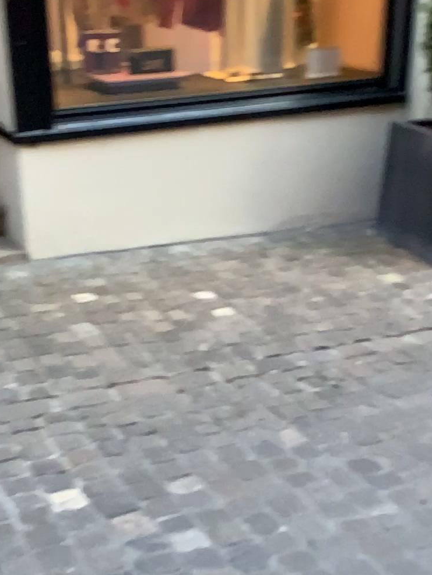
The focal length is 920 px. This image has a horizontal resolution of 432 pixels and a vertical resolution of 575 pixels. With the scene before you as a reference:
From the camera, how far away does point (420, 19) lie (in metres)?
4.55

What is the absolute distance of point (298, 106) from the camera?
477 cm

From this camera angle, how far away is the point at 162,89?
4.84 metres

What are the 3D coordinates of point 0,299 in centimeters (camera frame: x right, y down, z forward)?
(-93, 5, 393)

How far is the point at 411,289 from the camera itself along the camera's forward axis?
426cm

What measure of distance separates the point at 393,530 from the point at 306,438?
0.57 meters

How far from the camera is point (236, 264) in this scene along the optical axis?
14.8 feet

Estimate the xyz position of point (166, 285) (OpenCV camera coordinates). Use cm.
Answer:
(-22, -1, 418)

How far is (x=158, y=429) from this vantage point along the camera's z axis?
2.87 m

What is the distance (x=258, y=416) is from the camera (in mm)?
2966

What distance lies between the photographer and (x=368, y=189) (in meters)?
5.07

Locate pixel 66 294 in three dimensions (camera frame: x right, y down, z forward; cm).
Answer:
(-66, 3, 401)

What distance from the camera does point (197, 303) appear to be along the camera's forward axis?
4007mm
